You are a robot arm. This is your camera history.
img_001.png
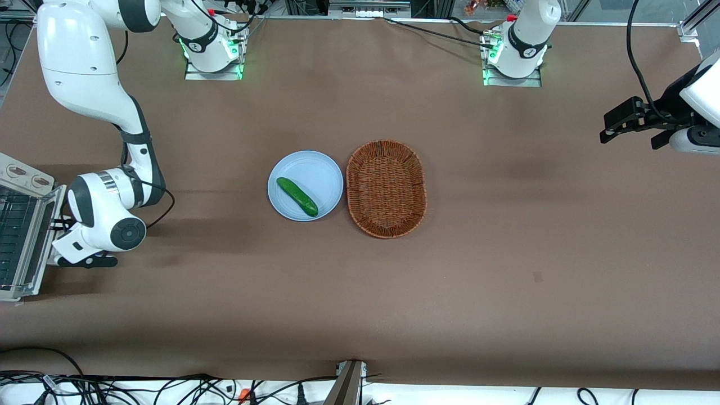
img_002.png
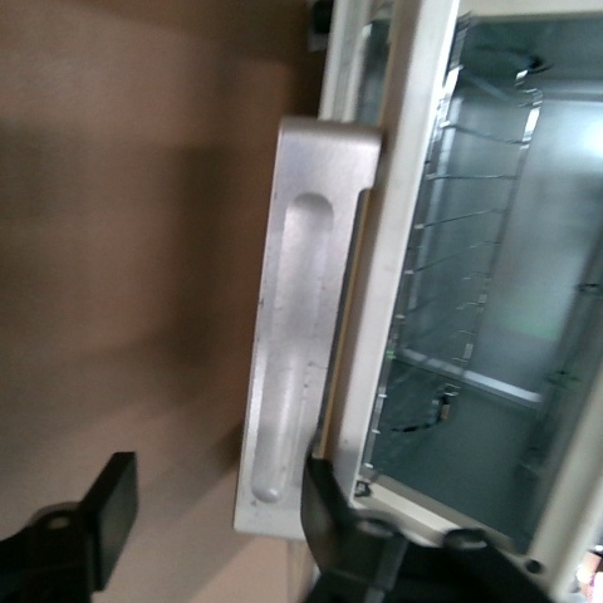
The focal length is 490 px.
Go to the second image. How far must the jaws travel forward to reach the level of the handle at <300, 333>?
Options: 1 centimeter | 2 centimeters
1 centimeter

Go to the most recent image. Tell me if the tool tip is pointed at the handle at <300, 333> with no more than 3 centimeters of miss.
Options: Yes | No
No

